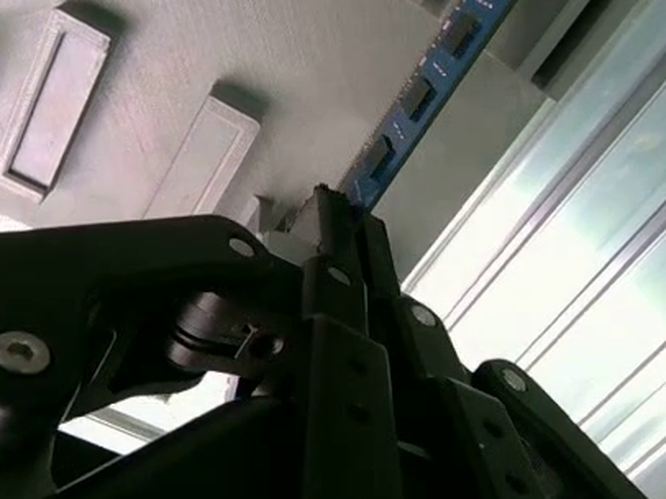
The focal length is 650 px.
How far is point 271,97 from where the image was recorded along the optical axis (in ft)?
0.656

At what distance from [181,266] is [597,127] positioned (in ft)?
0.544

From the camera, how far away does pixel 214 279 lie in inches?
4.17

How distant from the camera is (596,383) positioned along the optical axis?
0.269 m

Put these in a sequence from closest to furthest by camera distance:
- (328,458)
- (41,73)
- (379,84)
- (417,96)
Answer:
(328,458) < (417,96) < (41,73) < (379,84)

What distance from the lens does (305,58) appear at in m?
0.195

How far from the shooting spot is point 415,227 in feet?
0.737

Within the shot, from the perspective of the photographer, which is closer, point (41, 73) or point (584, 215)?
point (41, 73)

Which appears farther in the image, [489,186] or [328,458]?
[489,186]

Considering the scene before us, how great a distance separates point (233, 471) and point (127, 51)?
0.151 m

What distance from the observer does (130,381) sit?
0.104m

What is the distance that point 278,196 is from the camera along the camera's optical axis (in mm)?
215

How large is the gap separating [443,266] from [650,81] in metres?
0.088

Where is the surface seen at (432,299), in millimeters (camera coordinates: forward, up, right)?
(246, -19, 37)

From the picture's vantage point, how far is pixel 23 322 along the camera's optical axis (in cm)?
7.5

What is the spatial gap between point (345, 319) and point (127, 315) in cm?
3.6

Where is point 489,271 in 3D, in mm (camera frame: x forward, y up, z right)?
(241, -8, 57)

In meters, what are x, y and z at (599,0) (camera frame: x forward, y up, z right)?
(0.174, 0.064, 0.069)

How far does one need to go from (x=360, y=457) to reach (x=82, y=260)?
0.047 m

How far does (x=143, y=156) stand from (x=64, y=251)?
12.1cm

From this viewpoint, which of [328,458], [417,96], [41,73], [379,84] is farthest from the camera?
[379,84]

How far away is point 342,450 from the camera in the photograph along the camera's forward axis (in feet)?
0.255

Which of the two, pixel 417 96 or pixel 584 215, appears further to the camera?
pixel 584 215
